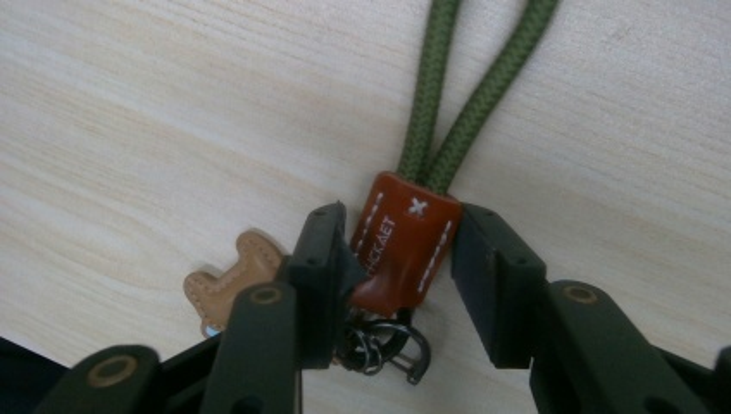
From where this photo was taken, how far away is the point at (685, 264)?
0.099 metres

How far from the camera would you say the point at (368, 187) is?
0.109 metres

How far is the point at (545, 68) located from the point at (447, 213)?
0.043 metres

